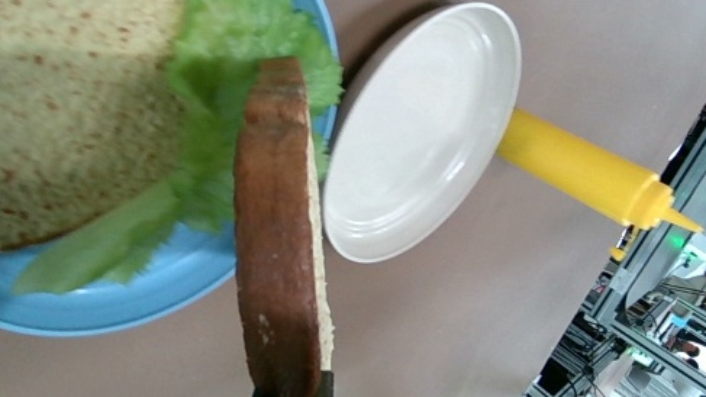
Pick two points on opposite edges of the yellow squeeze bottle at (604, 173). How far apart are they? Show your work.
Physical span: about 4.7 cm
Opposite edges: (590, 206), (614, 154)
Span in the image = sqrt((614 - 590)^2 + (206 - 154)^2) = 57 px
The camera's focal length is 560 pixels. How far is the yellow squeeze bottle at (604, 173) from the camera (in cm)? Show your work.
Distance from the camera = focal length * physical span / span in the image = 560 * 4.7 / 57 = 46.2 cm
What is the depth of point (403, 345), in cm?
64.9
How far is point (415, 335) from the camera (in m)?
0.658
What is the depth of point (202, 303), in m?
0.357
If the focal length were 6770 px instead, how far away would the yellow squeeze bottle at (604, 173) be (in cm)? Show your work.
Distance from the camera = focal length * physical span / span in the image = 6770 * 4.7 / 57 = 558.2 cm
